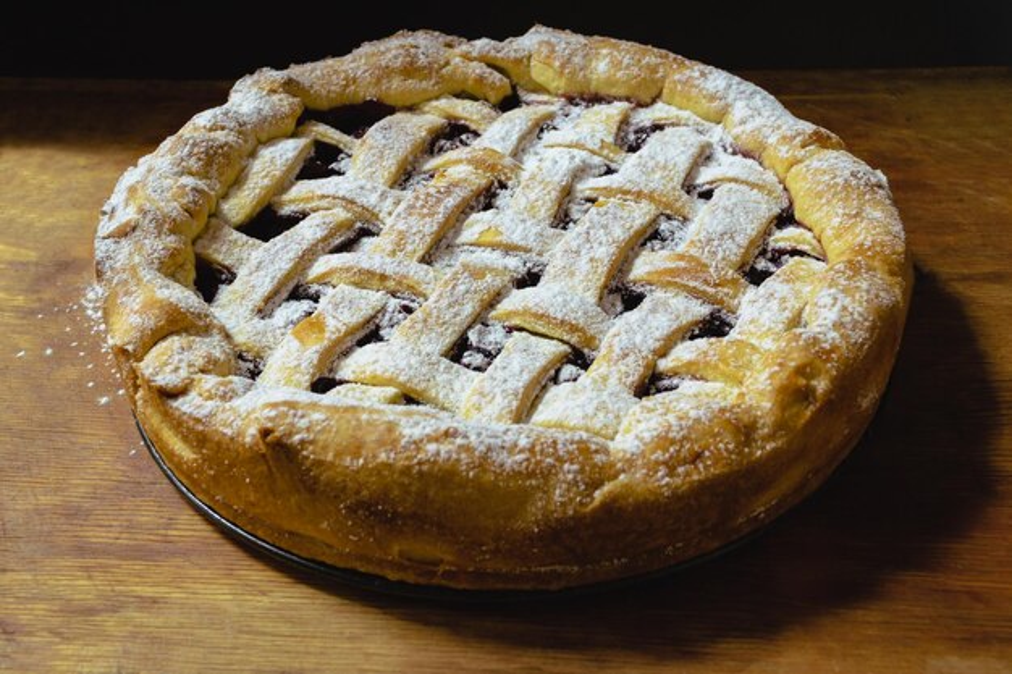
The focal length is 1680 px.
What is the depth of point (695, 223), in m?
0.618
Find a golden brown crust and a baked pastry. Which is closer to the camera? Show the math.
Golden brown crust: pixel (471, 467), depth ≈ 50.4 cm
Baked pastry: pixel (503, 306), depth ≈ 58.0 cm
Compare the depths: 50.4 < 58.0
Answer: golden brown crust
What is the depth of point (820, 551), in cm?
53.6
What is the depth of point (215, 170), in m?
0.645
